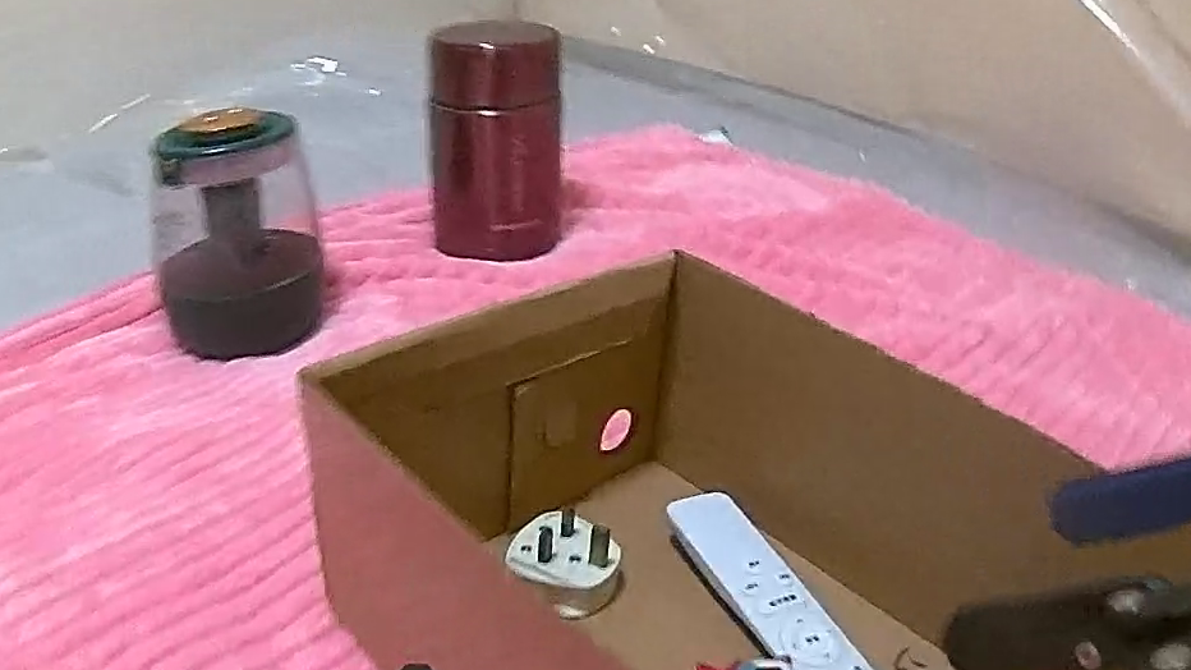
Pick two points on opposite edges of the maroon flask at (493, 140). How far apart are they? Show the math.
Actual size ≈ 10.9 cm
Endpoints: (430, 140), (561, 140)
Size in the image = 561 - 430 = 131 px
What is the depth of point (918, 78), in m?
1.091
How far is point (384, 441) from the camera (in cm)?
39.9
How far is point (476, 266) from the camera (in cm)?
73.8
